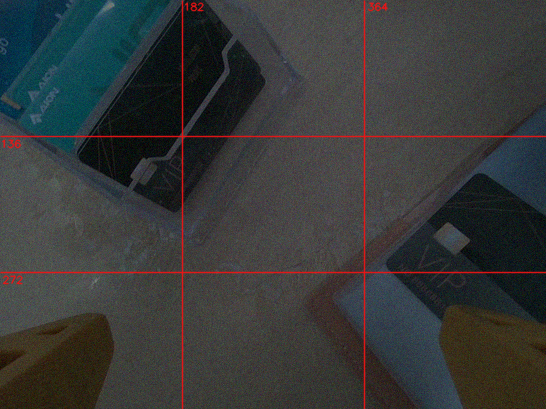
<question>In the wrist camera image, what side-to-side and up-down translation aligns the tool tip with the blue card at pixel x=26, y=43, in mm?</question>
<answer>left by 116 millimeters / up by 71 millimeters</answer>
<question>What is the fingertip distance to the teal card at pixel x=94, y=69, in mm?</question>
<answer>139 millimeters</answer>
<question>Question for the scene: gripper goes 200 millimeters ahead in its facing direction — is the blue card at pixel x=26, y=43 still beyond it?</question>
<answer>no</answer>
